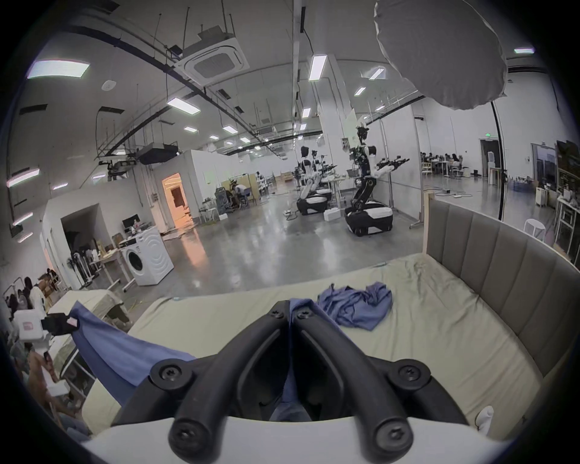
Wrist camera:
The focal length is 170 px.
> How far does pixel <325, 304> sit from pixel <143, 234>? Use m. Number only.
2.80
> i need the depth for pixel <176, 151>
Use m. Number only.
5.73
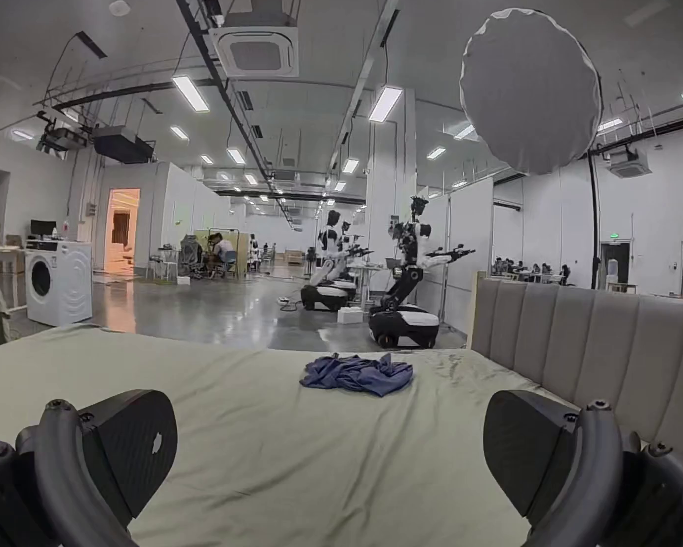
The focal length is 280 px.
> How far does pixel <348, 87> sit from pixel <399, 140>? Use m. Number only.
1.90
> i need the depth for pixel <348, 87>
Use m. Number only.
6.14
